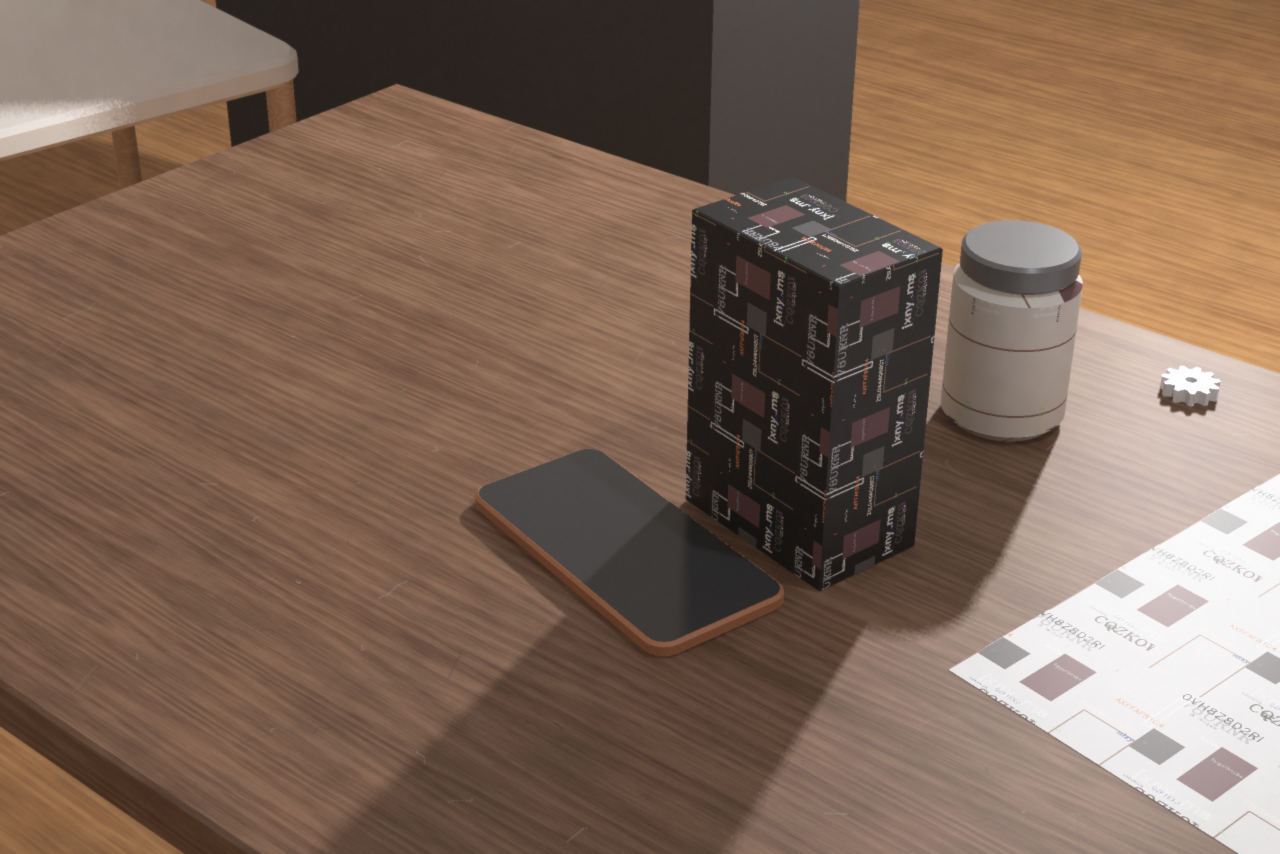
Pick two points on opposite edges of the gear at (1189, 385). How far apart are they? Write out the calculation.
True size ≈ 3.0 cm
Endpoints: (1161, 383), (1218, 388)
Size in the image = √((1218 - 1161)² + (388 - 383)²) = 57 px
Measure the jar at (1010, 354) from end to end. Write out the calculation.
True size ≈ 11.5 cm
Endpoints: (1002, 440), (1023, 221)
Size in the image = √((1023 - 1002)² + (440 - 221)²) = 220 px
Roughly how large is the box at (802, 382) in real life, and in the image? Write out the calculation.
True size ≈ 17.7 cm
Endpoints: (785, 567), (821, 190)
Size in the image = √((821 - 785)² + (567 - 190)²) = 379 px
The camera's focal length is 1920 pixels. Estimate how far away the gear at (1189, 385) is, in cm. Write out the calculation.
Distance from the camera = focal length · true size / size in the image = 1920 · 3.0 / 57 = 101.1 cm
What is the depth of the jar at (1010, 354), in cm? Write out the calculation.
Distance from the camera = focal length · true size / size in the image = 1920 · 11.5 / 220 = 100.4 cm
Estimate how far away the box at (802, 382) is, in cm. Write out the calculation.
Distance from the camera = focal length · true size / size in the image = 1920 · 17.7 / 379 = 89.7 cm
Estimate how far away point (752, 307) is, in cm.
86.7
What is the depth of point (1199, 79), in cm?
318.4
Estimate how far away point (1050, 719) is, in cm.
81.7
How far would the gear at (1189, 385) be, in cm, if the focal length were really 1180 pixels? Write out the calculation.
Distance from the camera = focal length · true size / size in the image = 1180 · 3.0 / 57 = 62.1 cm
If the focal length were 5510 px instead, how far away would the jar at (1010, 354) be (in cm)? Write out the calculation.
Distance from the camera = focal length · true size / size in the image = 5510 · 11.5 / 220 = 288.0 cm
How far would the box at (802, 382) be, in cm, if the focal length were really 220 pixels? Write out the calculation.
Distance from the camera = focal length · true size / size in the image = 220 · 17.7 / 379 = 10.3 cm
